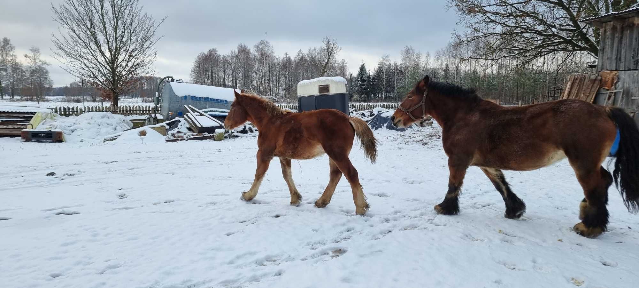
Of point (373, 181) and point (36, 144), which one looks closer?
point (373, 181)

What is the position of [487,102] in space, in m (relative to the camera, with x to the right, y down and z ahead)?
(2.49, -0.62, 4.18)

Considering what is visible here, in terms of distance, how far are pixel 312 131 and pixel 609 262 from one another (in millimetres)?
3641

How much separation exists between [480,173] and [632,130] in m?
4.04

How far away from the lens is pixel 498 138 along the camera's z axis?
3682mm

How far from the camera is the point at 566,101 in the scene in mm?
3400

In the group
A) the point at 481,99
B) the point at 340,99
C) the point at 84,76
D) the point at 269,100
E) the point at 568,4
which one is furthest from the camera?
the point at 84,76

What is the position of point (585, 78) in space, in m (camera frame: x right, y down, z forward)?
(9.30, -2.29, 9.85)

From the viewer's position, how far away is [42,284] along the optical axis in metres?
2.48

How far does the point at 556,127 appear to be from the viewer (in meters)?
3.28

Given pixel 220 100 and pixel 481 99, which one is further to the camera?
pixel 220 100

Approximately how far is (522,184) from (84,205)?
8.20 metres

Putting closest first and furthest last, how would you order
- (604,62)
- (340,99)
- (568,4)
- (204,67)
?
(604,62) < (568,4) < (340,99) < (204,67)

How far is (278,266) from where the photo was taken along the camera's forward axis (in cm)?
281

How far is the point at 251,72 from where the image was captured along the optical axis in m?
59.3

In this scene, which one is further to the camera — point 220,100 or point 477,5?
point 220,100

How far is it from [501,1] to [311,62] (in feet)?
168

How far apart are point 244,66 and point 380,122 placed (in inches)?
1882

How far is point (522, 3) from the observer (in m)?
12.8

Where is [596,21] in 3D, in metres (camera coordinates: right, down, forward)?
(9.22, -4.07, 9.38)

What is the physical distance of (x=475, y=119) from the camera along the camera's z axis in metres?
4.00

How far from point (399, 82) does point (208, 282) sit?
214 ft

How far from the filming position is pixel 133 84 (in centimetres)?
2386
